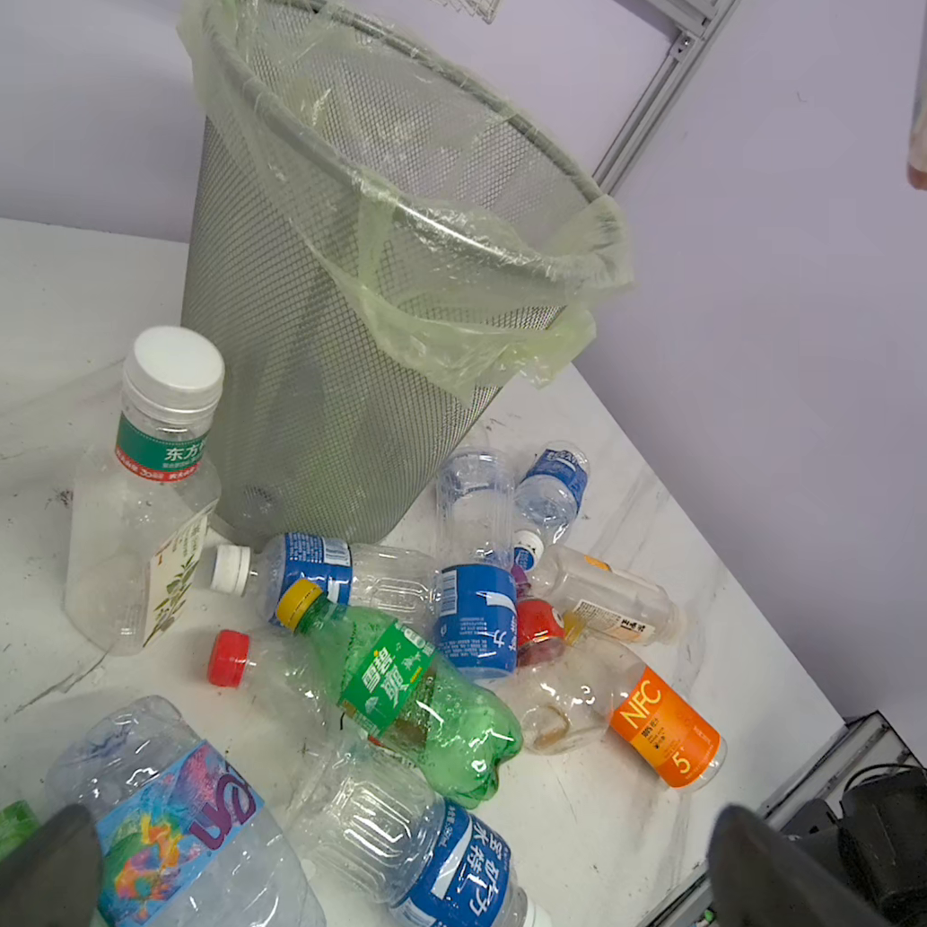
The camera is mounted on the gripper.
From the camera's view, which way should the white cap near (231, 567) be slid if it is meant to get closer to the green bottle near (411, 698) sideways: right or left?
Right.

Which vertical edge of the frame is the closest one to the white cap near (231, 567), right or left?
Left.

